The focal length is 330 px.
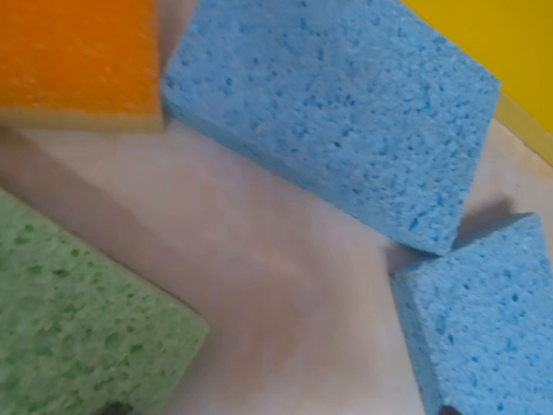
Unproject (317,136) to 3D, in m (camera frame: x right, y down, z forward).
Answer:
(0.014, -0.022, 0.117)

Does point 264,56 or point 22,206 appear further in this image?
point 264,56

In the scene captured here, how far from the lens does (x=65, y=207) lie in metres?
0.106

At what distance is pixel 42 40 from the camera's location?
0.094 m

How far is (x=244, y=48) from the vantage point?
0.112 metres

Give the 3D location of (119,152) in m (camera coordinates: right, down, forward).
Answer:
(-0.052, -0.016, 0.112)

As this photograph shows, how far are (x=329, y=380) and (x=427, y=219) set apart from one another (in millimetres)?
71

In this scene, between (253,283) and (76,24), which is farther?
(253,283)

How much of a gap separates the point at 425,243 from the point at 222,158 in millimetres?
84

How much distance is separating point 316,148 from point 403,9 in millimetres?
65

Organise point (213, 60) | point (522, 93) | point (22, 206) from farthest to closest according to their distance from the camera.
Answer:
point (522, 93), point (213, 60), point (22, 206)

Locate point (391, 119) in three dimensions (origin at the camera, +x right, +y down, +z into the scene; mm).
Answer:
(43, -30, 127)

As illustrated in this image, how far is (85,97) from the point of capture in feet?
0.314

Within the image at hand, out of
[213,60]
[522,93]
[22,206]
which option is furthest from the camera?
[522,93]

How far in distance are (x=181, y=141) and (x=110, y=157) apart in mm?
23

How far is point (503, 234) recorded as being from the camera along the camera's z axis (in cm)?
14.2

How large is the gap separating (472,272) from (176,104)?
128mm

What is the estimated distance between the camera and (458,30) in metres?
0.147

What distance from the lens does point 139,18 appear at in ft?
0.334

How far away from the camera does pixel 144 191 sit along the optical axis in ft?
0.370

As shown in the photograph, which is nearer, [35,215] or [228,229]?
[35,215]

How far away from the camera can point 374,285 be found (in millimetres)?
136

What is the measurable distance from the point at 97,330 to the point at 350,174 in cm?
9.1
